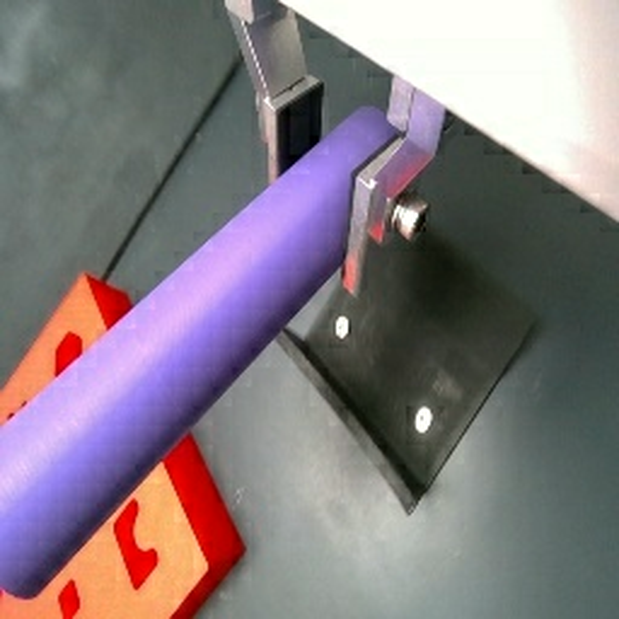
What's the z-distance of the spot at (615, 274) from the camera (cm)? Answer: Close to 23.5 cm.
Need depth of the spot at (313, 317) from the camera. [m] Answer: Depth: 0.305 m.
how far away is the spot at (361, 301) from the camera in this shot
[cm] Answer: I'd say 28.6 cm.
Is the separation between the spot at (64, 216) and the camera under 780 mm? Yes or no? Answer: yes
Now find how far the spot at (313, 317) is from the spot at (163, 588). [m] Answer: I get 0.179 m.
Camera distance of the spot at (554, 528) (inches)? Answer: Maybe 8.8 in.
